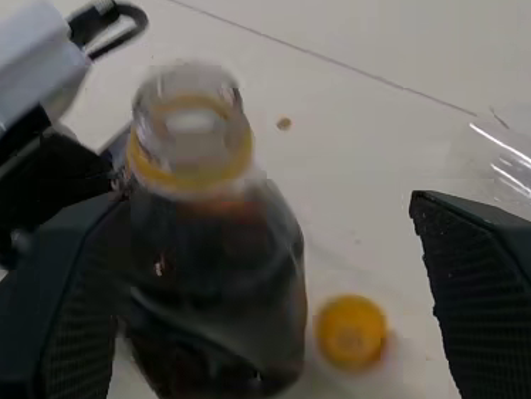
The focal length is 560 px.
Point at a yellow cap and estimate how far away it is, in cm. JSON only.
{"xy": [349, 331], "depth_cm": 25.0}
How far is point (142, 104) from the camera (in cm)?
14.3
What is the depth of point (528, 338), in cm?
6.7
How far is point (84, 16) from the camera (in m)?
0.200
